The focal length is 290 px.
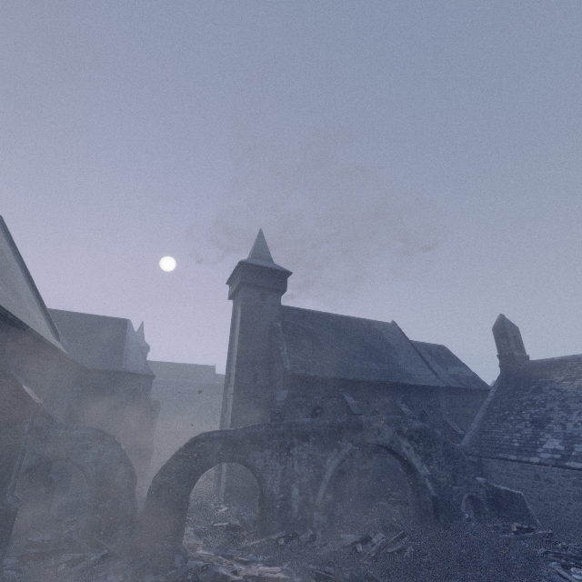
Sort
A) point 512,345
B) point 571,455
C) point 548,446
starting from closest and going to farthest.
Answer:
1. point 571,455
2. point 548,446
3. point 512,345

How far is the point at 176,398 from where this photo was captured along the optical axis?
38.4 m

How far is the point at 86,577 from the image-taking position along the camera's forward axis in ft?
27.9

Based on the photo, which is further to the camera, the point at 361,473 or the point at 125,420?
the point at 125,420

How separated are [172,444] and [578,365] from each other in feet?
123

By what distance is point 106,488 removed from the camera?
36.5ft

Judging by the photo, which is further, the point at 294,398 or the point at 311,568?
the point at 294,398

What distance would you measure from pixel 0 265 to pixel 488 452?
26386 millimetres

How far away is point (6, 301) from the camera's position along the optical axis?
9.20 metres

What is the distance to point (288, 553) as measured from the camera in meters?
10.3

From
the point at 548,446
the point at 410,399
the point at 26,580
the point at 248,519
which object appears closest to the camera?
the point at 26,580

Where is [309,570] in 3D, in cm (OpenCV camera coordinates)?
(59, 880, 916)

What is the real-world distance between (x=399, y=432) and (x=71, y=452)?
47.2ft

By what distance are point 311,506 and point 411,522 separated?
17.5ft

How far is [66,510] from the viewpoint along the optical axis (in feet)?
44.7

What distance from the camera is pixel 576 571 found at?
398 inches

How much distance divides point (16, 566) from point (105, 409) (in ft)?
39.7

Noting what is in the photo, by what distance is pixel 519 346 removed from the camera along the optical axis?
77.4 feet

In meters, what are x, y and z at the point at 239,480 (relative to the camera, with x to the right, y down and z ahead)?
(-3.00, 11.07, 16.98)

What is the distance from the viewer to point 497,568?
9.41 m

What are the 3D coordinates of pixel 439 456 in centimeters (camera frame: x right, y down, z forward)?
(760, 848, 1488)

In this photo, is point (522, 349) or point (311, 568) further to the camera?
point (522, 349)

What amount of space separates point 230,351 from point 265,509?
11593 millimetres
